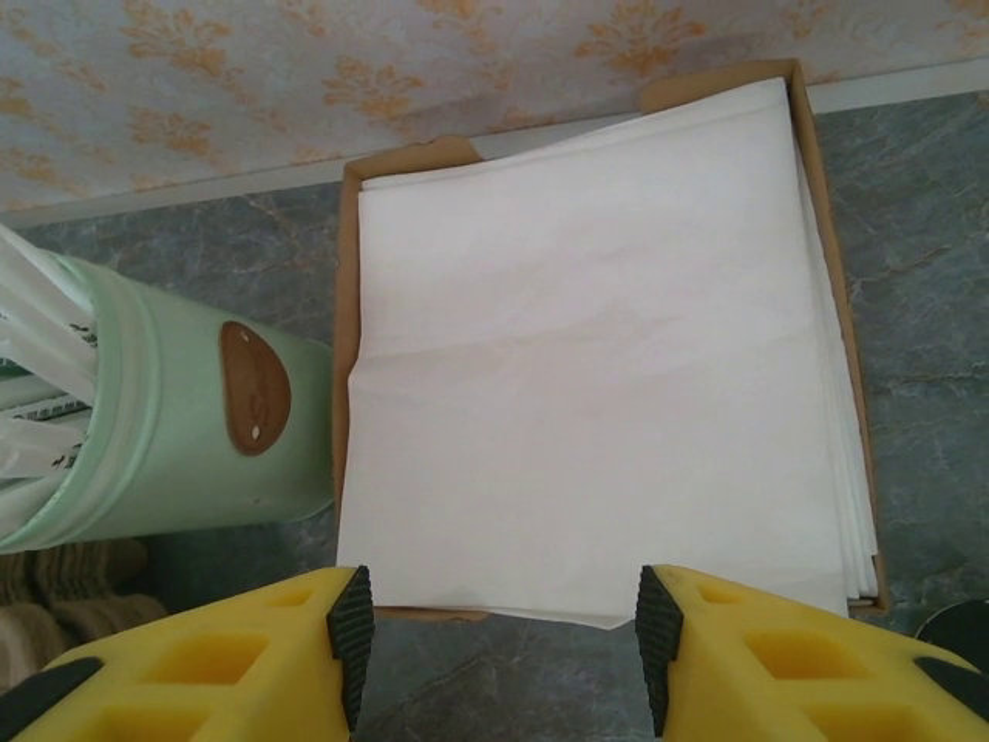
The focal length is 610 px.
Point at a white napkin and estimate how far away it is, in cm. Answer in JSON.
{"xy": [592, 401], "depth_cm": 25.1}
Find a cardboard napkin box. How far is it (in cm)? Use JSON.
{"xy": [685, 88], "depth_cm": 25.7}
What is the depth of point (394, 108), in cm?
34.0
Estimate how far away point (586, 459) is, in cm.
24.6
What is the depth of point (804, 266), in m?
0.232
